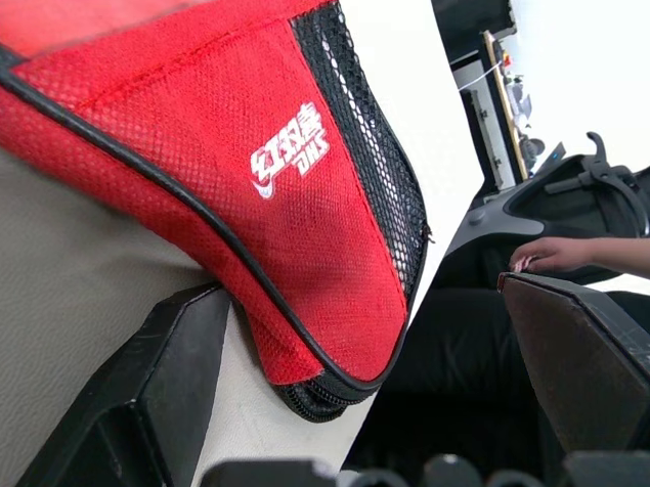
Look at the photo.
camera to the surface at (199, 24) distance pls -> 8.7cm
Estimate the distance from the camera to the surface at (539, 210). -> 81.5cm
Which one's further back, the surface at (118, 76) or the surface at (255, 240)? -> The surface at (255, 240)
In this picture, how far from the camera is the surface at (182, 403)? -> 7.0cm
